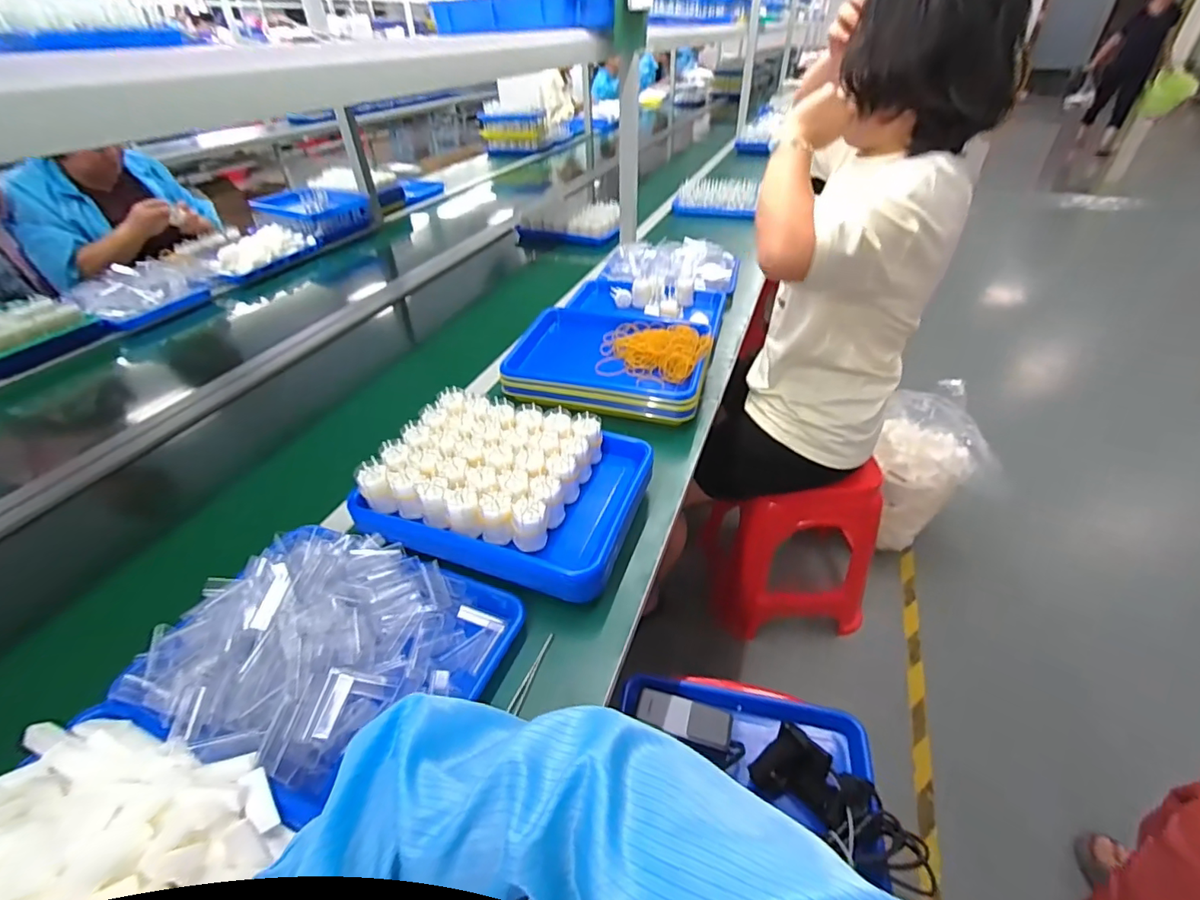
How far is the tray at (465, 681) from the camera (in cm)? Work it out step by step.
Edges: (74, 721), (525, 613)
Real size: about 45.8 cm
Size in the image = sqrt((525 - 74)^2 + (721 - 613)^2) = 464 px
Focal length: about 530 px
Distance from the camera = focal length * real size / size in the image = 530 * 45.8 / 464 = 52.3 cm
